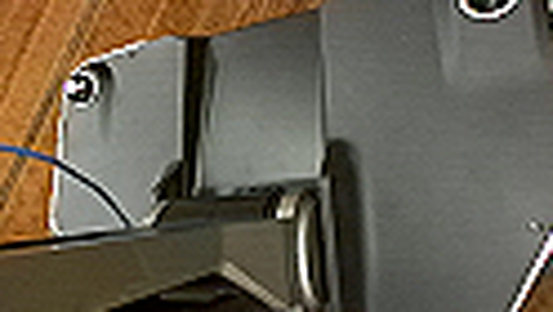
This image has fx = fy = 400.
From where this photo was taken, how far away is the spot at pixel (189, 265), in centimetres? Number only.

23.6

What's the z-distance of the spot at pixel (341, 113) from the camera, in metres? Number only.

0.430

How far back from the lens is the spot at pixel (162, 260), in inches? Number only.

8.5

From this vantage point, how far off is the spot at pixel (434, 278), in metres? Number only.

0.375

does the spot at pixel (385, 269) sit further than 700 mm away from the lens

no

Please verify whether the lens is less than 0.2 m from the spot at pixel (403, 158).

no

